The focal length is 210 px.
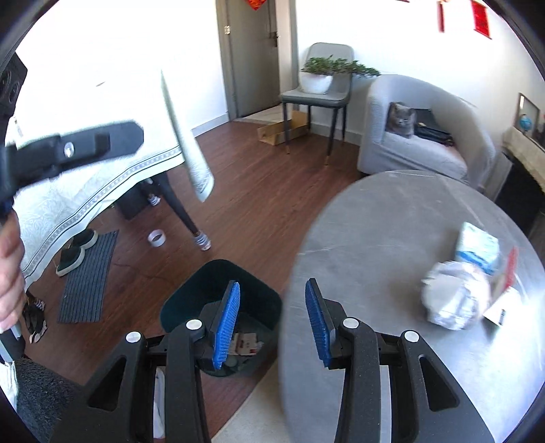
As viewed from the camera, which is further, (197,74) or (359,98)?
(197,74)

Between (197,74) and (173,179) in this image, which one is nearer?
(173,179)

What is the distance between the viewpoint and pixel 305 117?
5.128 feet

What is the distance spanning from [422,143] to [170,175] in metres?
1.567

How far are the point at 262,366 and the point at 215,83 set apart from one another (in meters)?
2.345

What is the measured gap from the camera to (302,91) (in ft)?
3.821

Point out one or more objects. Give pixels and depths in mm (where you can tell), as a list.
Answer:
- bin (193, 295): 468 mm
- paper ball (455, 300)
- table (391, 238): 189 mm

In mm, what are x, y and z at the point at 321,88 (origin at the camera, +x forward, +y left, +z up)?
(1086, -314, 898)

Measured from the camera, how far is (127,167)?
16.11 inches

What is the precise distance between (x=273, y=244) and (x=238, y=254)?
0.146 m

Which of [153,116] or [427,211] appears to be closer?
[427,211]

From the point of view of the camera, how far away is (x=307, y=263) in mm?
177

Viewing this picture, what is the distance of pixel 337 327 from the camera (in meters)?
0.076

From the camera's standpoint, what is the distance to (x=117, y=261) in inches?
32.86

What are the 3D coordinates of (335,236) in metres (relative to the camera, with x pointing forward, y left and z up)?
(0.196, -0.061, -0.007)

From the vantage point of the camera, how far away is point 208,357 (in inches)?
2.43

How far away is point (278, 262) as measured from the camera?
0.805 meters

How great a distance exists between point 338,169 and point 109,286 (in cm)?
144.0
